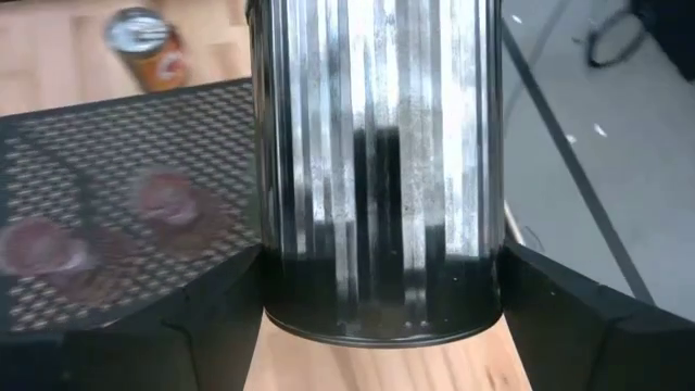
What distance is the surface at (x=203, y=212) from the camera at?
Somewhere near 33.1 centimetres.
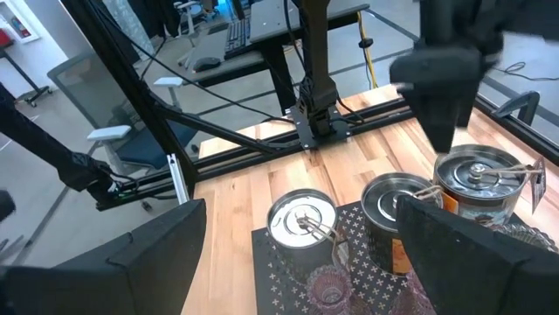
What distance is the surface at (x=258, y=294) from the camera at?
Somewhere near 33.9 centimetres.
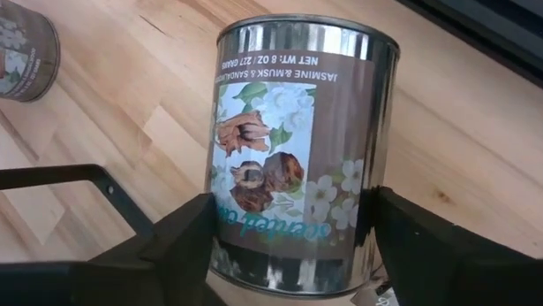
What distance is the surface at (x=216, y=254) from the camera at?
Somewhere near 9.4 centimetres.
